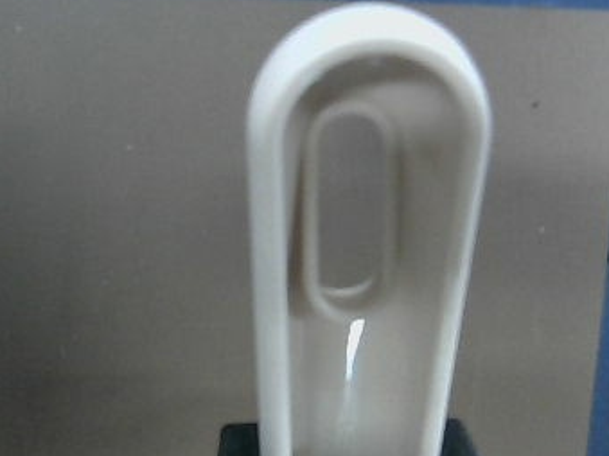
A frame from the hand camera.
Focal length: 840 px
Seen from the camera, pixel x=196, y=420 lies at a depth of 219 millimeters.
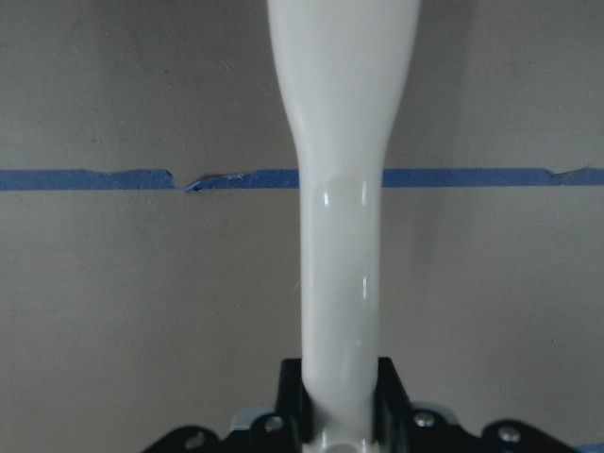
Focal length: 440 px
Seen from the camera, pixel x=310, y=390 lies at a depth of 136 millimeters.
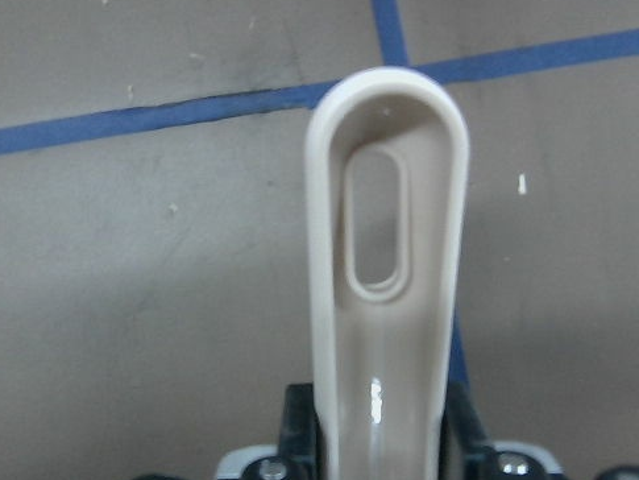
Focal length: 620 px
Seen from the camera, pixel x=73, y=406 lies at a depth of 239 millimeters.
